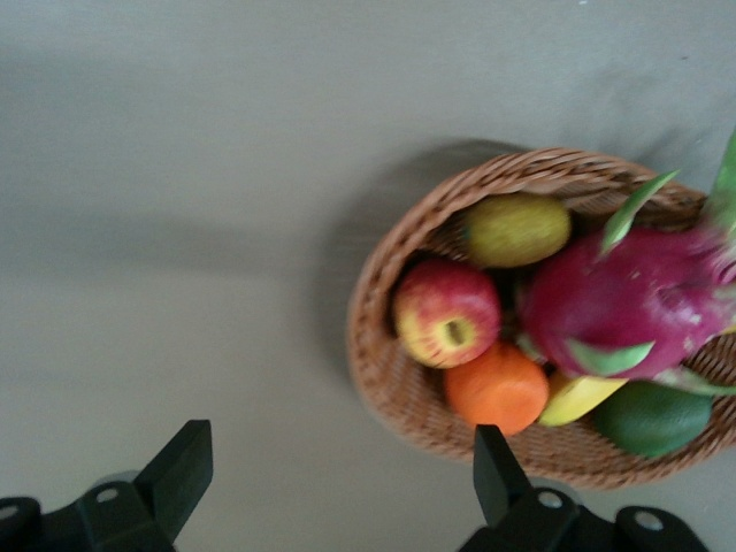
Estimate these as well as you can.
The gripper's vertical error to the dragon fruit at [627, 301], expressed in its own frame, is 4 cm up.
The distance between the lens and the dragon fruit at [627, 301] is 25 cm.
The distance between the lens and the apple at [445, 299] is 28 cm.
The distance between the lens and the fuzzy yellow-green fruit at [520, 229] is 26 cm.
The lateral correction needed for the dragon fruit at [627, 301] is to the right.
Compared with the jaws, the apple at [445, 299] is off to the right.
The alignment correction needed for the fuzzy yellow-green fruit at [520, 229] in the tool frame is 10 cm right and 8 cm up.
